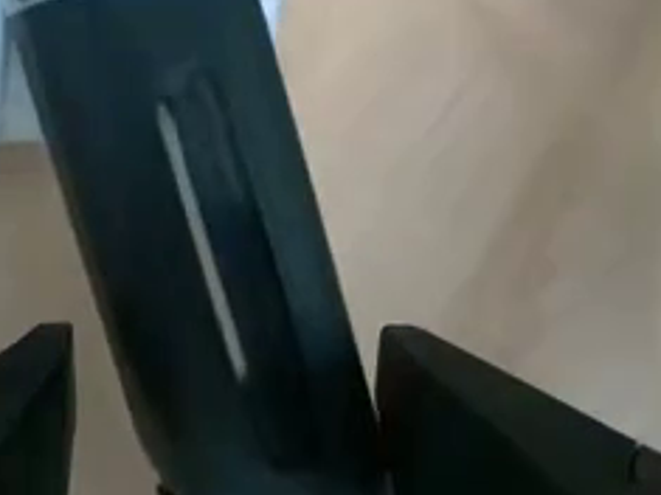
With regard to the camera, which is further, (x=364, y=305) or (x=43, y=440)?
(x=364, y=305)

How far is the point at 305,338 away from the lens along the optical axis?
0.313ft

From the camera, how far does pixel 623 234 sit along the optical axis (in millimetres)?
193

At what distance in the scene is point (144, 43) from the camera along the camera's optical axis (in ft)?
0.285

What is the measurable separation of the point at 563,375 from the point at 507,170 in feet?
0.133

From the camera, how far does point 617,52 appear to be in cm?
19.4

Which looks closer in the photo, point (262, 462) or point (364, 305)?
point (262, 462)

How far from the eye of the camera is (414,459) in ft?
0.266

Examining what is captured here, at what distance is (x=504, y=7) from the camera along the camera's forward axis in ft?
0.600

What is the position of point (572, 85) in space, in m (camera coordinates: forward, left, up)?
(0.189, -0.045, 0.031)

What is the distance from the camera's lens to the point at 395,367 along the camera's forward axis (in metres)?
0.098

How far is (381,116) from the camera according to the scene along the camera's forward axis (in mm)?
172

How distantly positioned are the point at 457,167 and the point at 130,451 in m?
0.079

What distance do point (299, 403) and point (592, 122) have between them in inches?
4.57

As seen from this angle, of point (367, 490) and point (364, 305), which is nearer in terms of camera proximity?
point (367, 490)

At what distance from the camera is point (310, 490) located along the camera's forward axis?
3.79 inches

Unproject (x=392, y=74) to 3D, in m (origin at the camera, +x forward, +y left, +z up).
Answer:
(0.173, -0.010, 0.032)

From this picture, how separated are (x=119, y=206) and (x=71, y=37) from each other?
0.018m

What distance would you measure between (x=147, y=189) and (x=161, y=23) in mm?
16

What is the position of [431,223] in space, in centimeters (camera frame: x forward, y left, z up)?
(17.6, -1.7, 0.5)
